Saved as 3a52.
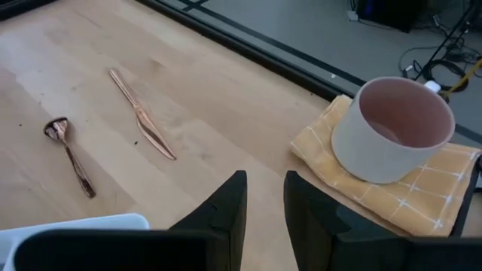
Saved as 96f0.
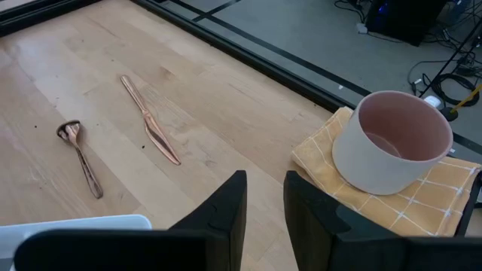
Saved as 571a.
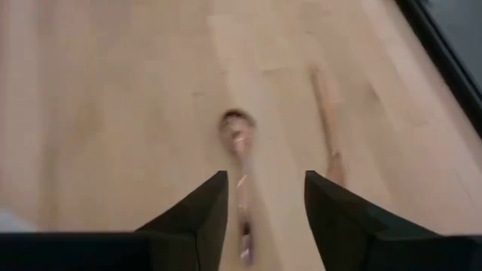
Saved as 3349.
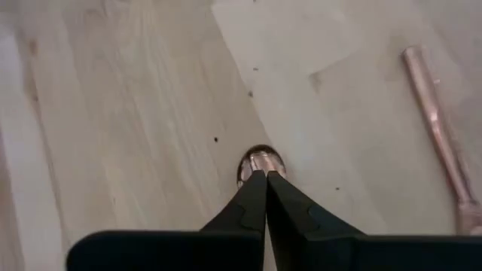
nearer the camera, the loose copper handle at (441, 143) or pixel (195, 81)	The loose copper handle at (441, 143)
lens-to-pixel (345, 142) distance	17.5 centimeters
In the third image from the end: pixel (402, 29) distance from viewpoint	197.8 centimeters
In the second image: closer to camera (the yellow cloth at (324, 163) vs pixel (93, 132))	The yellow cloth at (324, 163)
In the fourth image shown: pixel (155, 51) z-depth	22.0 centimeters
